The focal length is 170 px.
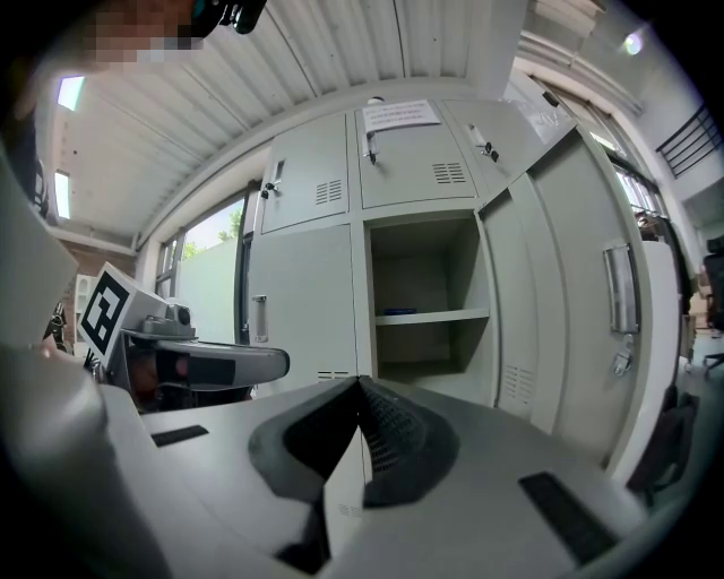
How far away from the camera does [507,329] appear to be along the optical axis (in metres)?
0.263

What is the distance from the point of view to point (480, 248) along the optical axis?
341 millimetres

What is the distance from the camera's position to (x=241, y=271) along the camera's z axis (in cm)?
128.0

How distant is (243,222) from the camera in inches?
52.23

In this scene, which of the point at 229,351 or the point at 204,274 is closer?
the point at 229,351

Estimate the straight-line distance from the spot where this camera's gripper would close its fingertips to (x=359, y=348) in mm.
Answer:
228

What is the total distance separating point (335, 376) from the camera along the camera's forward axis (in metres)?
0.328

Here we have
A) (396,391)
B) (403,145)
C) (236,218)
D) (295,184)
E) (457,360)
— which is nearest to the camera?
(396,391)

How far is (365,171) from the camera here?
369 mm

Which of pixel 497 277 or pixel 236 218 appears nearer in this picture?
pixel 497 277

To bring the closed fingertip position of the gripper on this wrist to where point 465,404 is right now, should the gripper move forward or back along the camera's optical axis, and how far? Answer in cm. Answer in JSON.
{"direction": "back", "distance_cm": 5.1}

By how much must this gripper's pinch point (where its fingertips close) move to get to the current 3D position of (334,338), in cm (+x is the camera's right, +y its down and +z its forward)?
(-4.7, 4.2, 23.2)

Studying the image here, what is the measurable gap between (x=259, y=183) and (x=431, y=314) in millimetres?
1980

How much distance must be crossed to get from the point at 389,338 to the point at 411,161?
2.086 ft

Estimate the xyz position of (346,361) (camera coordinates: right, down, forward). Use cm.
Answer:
(-2.9, 13.9, 32.9)

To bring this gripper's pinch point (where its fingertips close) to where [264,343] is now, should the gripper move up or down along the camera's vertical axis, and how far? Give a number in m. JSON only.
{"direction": "down", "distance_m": 0.065}

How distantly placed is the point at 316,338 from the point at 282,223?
1.008 feet

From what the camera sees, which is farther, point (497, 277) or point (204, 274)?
point (204, 274)

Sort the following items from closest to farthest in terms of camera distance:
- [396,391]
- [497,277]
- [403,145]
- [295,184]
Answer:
1. [396,391]
2. [497,277]
3. [403,145]
4. [295,184]

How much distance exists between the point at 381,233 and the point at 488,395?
19.21 inches

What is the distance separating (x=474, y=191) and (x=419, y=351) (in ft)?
1.979

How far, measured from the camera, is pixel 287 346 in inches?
13.76

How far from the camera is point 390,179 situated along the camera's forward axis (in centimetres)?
35.1

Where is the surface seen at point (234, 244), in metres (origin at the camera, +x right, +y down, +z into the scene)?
(-1.224, -0.460, 1.408)

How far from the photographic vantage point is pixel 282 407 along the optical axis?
0.192 feet

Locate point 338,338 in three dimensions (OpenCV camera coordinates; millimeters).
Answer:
(-45, 94, 337)

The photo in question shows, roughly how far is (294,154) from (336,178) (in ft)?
0.703
